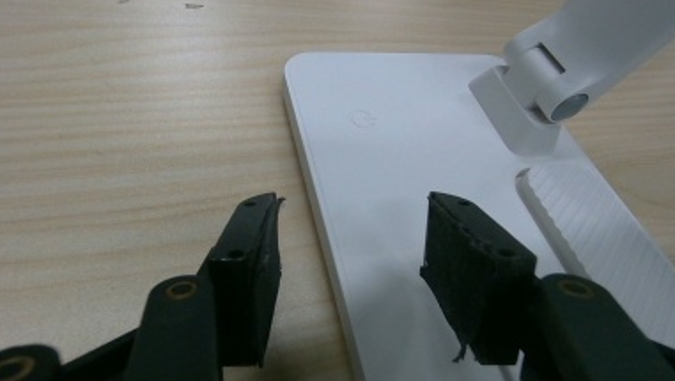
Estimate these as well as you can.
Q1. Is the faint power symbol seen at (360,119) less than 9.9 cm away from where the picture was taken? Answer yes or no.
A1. no

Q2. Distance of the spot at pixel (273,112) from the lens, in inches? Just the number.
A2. 6.5

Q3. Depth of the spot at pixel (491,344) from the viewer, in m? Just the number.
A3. 0.076

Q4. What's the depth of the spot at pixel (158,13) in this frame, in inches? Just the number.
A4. 7.3

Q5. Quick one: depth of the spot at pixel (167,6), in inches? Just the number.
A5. 7.5

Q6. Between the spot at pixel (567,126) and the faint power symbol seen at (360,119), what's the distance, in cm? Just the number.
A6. 12.8

